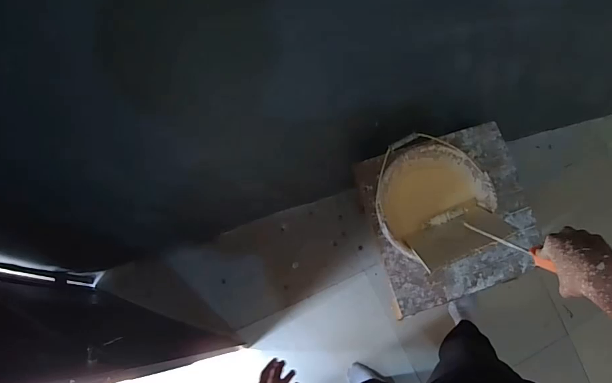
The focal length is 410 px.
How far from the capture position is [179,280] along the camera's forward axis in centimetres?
161.6

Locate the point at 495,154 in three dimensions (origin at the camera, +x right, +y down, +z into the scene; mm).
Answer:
(534, -111, 1072)

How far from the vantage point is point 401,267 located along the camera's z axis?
3.489ft

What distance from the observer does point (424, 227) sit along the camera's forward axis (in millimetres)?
938

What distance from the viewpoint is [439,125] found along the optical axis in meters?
1.066

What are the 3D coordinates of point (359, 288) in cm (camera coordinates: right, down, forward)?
(19.5, 36.1, 149.5)

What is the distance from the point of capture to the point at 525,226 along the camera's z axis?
1023 millimetres

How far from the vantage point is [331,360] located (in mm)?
1435

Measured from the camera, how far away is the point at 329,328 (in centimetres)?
148.4

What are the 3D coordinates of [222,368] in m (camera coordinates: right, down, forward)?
(-0.337, 0.656, 1.436)

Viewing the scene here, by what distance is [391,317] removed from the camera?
1.421 metres

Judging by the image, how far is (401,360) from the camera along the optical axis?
1.385 meters
